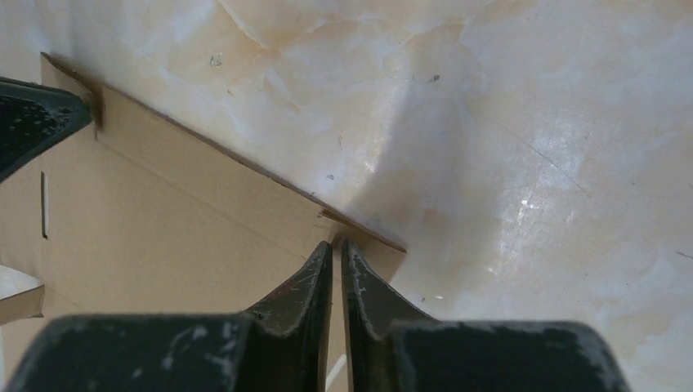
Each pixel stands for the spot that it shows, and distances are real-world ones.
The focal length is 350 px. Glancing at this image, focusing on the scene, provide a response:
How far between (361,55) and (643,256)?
0.119 m

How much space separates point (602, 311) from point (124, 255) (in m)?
0.234

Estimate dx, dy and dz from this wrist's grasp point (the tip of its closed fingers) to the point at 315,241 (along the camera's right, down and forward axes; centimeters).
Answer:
(-1.0, -0.1, 0.8)

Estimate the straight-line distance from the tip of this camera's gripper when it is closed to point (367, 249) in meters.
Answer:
0.013

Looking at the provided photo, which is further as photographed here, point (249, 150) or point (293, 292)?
point (249, 150)

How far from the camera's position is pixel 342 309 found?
0.260 feet

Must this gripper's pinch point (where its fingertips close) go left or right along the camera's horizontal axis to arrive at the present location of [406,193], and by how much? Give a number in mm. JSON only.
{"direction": "right", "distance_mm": 27}

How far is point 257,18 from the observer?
0.426 ft

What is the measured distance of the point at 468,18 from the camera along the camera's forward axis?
11.0 centimetres

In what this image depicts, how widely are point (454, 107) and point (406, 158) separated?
25mm

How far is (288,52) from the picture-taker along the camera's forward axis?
0.431 feet

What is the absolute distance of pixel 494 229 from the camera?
132 millimetres

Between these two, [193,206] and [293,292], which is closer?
[293,292]

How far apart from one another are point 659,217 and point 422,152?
7.9 centimetres

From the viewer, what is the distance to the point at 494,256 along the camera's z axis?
0.136m

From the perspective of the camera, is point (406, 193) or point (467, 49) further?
point (406, 193)

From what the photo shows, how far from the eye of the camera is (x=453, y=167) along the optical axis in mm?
129

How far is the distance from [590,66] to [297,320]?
0.362ft

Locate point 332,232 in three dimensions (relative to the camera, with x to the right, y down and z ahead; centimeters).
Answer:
(-0.6, 1.5, 15.2)

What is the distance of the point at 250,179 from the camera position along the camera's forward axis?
6.11 inches

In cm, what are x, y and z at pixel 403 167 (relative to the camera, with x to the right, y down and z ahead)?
(2.1, -1.2, 13.4)

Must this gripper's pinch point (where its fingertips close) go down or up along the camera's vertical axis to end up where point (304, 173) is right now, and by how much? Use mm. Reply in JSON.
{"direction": "up", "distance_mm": 31}

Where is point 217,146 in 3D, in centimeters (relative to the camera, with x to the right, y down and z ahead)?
(-5.7, -2.3, 15.6)

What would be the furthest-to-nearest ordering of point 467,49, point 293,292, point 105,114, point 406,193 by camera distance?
point 105,114
point 406,193
point 467,49
point 293,292

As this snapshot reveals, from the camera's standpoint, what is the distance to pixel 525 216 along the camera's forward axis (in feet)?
0.416

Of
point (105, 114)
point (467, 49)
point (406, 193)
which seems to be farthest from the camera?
point (105, 114)

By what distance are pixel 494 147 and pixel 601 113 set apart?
32 millimetres
